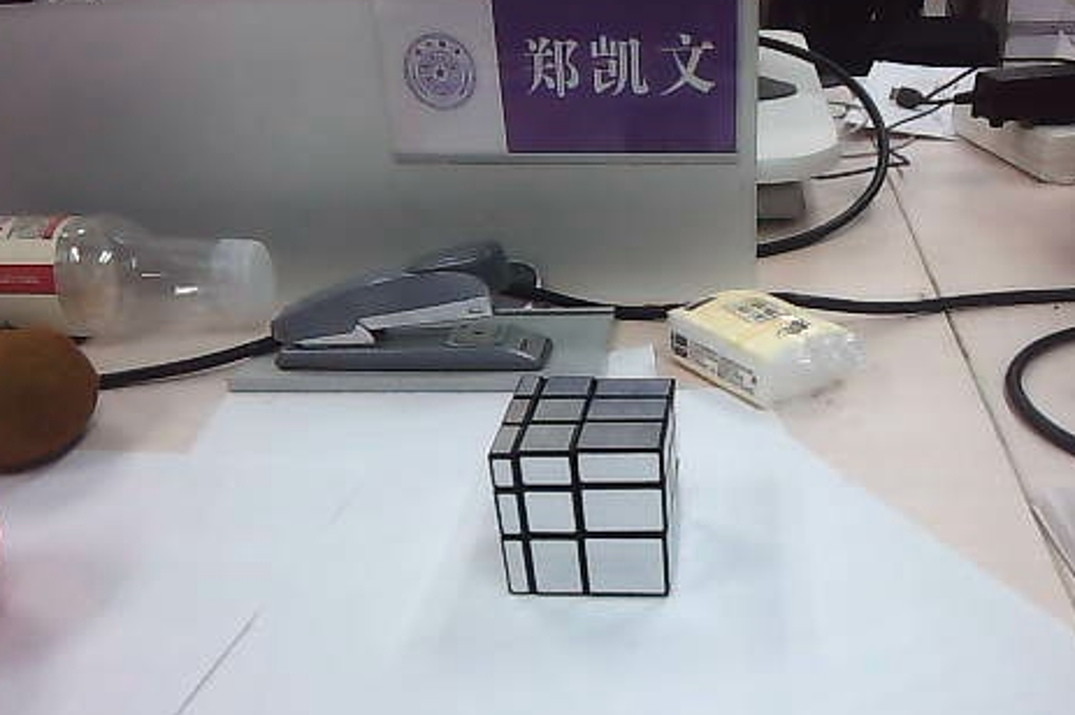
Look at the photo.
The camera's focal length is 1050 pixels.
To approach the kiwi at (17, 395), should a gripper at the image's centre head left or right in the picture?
left
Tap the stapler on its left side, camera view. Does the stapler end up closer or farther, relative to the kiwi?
farther
